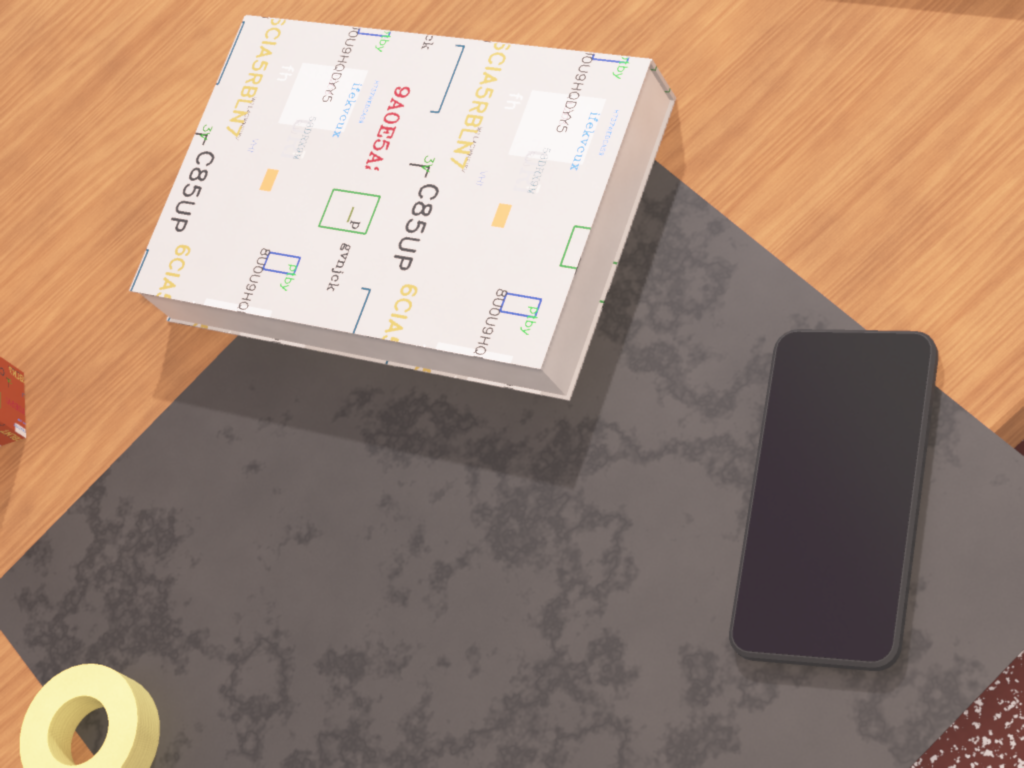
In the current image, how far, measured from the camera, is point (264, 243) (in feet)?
3.240

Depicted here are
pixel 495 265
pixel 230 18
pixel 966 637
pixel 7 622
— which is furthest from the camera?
pixel 230 18

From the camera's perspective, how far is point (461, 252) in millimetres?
942

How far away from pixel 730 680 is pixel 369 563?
179mm

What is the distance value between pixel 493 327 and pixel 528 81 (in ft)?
0.407

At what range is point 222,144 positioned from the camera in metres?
1.022

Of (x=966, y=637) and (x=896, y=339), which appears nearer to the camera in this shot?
(x=966, y=637)

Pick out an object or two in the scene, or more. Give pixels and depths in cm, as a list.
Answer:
- book (410, 199): 96.5 cm
- phone (835, 499): 85.6 cm

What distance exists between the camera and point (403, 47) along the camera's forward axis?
1.002 m

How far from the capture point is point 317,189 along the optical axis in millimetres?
988

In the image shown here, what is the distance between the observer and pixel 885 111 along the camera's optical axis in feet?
3.048

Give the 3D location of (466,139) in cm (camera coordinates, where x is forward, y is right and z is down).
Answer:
(96.6, -2.1, -11.2)

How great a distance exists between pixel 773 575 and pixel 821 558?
0.021m

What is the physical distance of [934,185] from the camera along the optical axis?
905 millimetres

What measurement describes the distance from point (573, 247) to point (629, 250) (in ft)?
0.133

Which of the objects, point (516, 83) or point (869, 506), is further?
point (516, 83)

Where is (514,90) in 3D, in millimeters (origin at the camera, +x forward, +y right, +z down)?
(967, 1, -135)

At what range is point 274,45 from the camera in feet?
3.394
